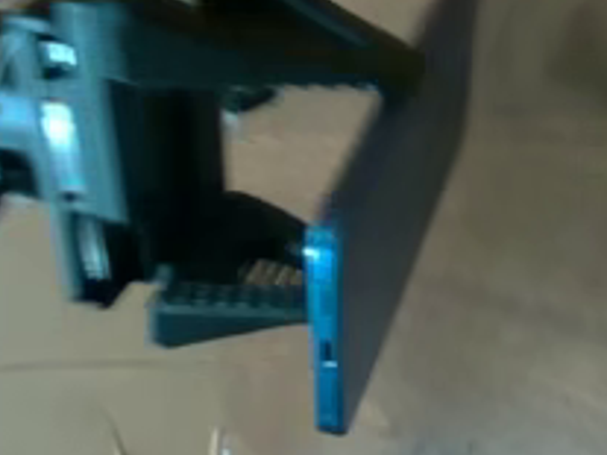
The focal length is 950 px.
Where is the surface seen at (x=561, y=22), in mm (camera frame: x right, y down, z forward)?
(99, -77, 366)

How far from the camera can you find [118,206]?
270 mm

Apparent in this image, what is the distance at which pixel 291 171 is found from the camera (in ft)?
2.359

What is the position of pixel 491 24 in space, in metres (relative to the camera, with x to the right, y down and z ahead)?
(0.082, -0.087, 0.421)

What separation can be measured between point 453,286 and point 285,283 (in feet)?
0.512

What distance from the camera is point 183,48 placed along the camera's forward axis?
0.792 feet

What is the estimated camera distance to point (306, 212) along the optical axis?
688 millimetres

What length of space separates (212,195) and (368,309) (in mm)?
84

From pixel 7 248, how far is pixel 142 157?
77.7cm

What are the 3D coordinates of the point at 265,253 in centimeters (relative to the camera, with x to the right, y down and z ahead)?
(-1.2, 1.0, 32.7)

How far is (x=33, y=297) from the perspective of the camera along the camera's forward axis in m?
1.023

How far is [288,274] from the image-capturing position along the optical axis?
0.321 metres

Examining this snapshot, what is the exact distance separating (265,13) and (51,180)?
2.99 inches

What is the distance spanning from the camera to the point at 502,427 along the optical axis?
40.8 cm

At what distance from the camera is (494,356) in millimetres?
414

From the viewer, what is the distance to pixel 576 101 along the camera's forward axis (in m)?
0.356
